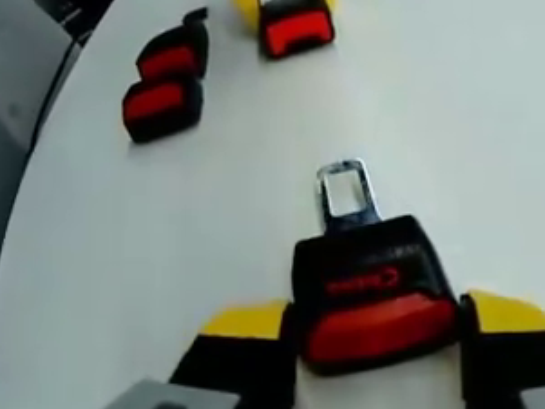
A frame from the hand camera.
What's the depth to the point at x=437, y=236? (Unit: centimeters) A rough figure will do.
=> 14 cm
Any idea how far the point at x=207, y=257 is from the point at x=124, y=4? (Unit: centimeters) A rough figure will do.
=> 51 cm
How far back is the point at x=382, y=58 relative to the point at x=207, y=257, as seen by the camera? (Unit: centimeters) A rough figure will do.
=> 5 cm
